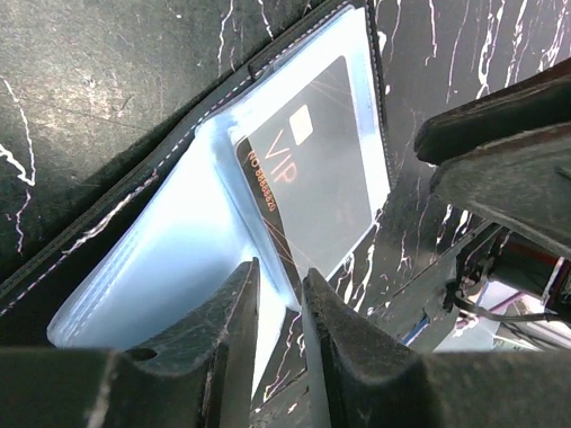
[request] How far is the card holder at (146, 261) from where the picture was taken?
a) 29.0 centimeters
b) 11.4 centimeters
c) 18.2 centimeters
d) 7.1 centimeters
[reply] b
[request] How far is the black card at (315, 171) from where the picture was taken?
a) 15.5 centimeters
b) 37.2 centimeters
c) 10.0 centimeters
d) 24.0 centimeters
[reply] a
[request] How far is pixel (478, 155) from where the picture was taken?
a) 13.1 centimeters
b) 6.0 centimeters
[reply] a
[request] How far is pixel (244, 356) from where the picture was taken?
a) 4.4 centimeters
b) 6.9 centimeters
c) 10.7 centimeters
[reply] c
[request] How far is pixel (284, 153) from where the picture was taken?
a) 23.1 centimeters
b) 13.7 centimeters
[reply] b
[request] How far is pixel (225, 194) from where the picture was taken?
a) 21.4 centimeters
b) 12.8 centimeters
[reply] b
